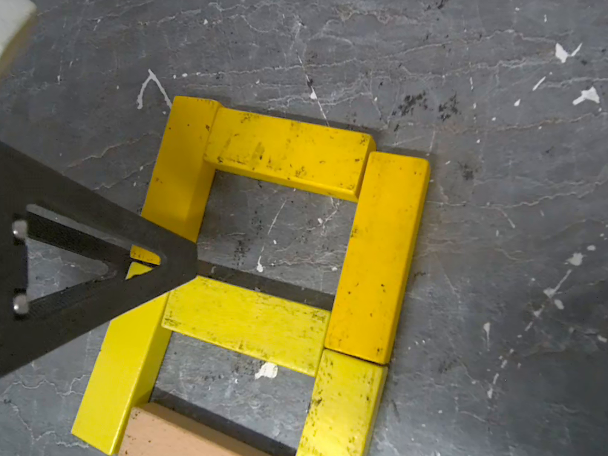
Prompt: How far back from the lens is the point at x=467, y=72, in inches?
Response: Roughly 7.9 inches from the viewpoint.

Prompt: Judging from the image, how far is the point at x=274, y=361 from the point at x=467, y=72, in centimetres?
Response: 16.4 centimetres or so.

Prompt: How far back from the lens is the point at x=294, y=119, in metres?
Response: Close to 0.234 metres.

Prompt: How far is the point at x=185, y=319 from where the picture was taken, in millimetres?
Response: I'd say 217 millimetres.

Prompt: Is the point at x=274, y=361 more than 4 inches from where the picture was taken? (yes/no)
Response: Yes

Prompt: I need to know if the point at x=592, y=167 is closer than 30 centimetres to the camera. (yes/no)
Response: Yes

